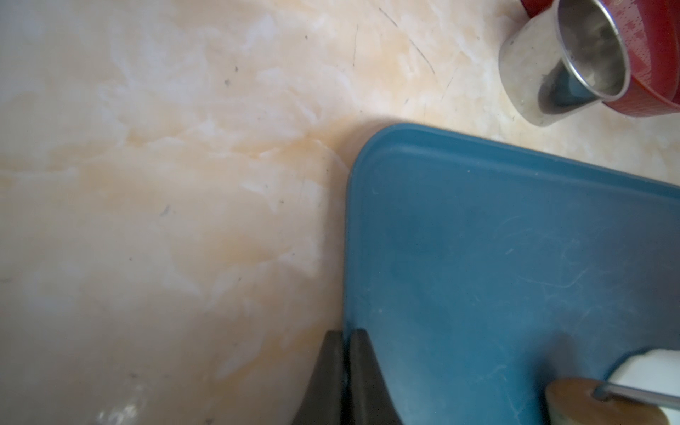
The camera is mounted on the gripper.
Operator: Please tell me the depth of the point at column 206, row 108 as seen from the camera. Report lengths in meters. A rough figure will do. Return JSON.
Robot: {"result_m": 0.10}
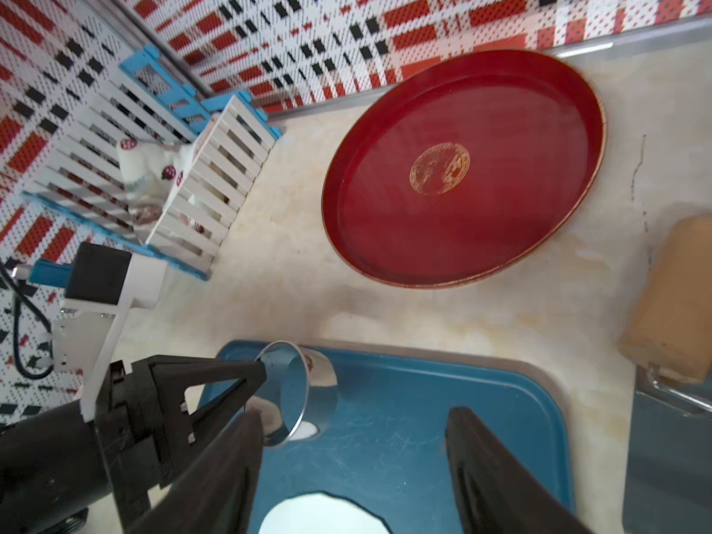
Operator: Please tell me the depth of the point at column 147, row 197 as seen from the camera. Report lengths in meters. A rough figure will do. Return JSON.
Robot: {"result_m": 0.61}
